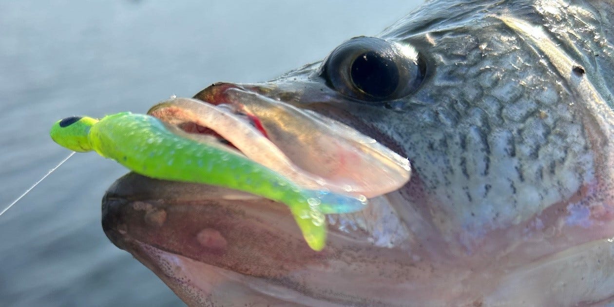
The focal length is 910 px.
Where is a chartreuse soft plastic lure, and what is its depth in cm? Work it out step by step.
Location: (197, 164)
Edges: (62, 120), (361, 208)
Size in pixels = √((361 - 62)² + (208 - 120)²) = 312 px
Physical size ≈ 5.3 cm
Depth = focal length × physical size / size in pixels = 910 × 5.3 / 312 = 15.5 cm
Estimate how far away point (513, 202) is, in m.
0.18
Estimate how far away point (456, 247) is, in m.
0.17
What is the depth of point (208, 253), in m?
0.17
